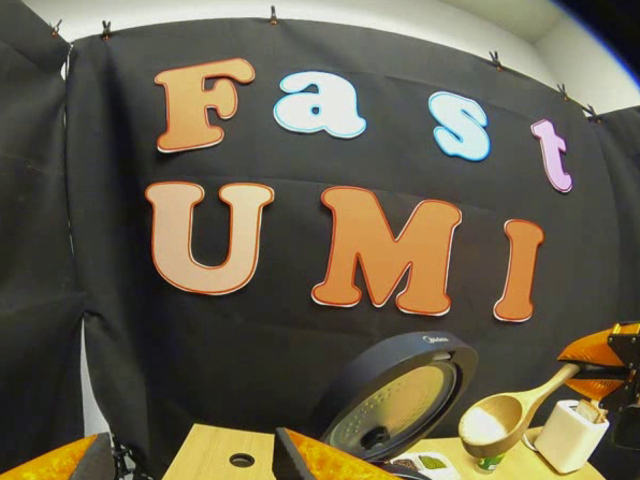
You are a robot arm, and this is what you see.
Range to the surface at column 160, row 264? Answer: 823 millimeters
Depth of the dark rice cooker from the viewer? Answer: 384 millimeters
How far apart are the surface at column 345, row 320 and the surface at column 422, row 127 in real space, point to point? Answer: 620 millimeters
